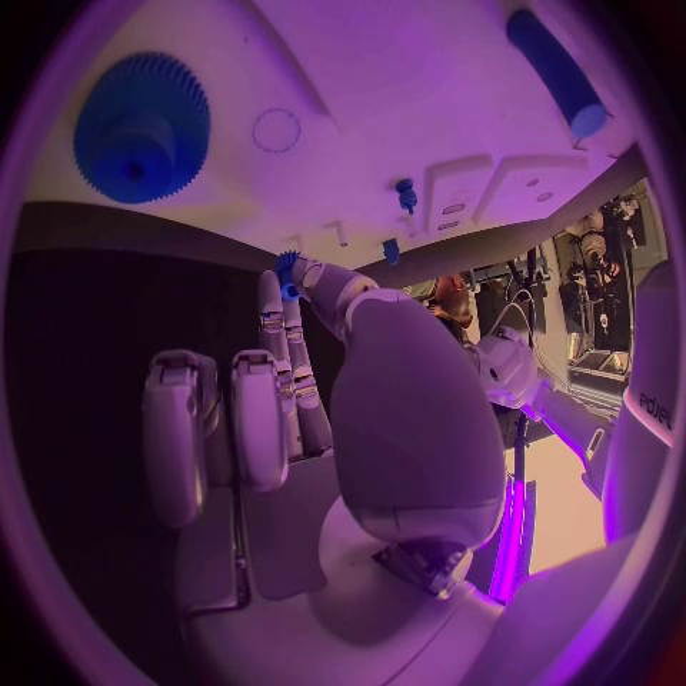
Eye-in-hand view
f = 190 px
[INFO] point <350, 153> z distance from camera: 4 in
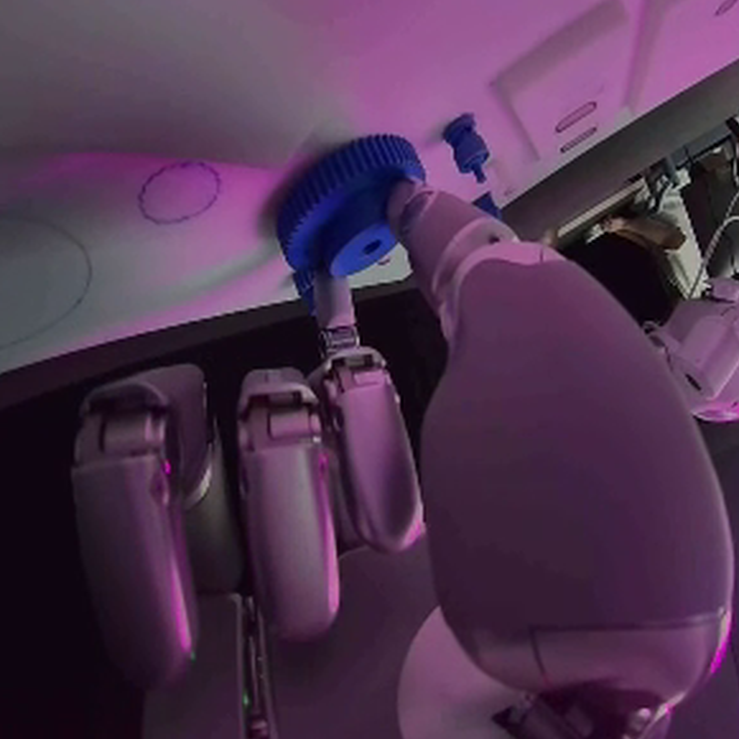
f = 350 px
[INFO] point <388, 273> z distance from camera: 12 in
